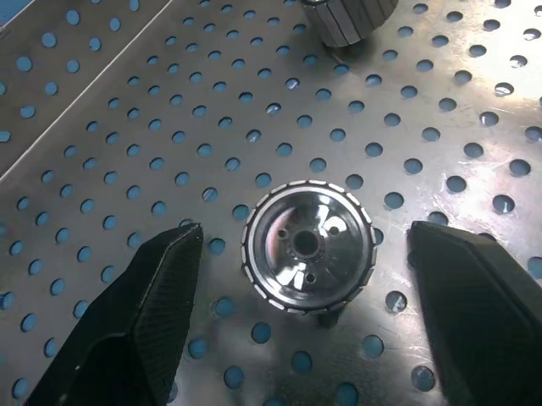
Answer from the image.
Check whether the distance from the camera to the point at (500, 287) is below 1.3 inches. Reply YES or NO.
NO.
Give me the depth of the point at (236, 317). (Unit: inches)
4.2
I'd like the distance from the camera to the point at (52, 338). (Unit: inches)
4.6
So is the point at (437, 318) further from the camera than 2 inches, would you say? Reply YES or NO.
YES.
How far is the point at (483, 79) from me, looking through this camera, in inches?
4.8
Tell me if the point at (522, 180) is nearer to the camera than 6.5 inches. Reply YES or NO.
YES.
Estimate depth: the point at (393, 236). (Unit: inches)
4.2
